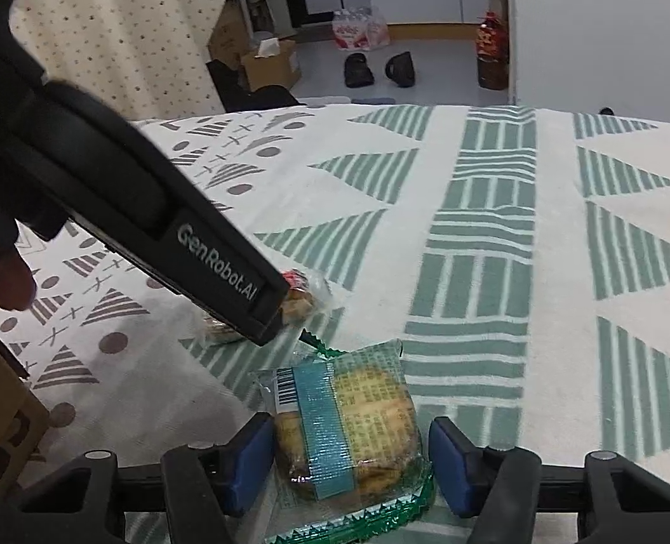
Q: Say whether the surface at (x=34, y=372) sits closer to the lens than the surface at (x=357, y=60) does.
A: Yep
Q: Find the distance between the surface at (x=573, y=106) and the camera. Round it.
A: That's 116 centimeters.
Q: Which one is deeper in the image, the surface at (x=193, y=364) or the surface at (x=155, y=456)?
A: Probably the surface at (x=193, y=364).
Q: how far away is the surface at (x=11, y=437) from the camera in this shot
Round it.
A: About 16 centimeters from the camera.
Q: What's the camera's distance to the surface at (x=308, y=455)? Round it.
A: It's roughly 12 centimeters from the lens.
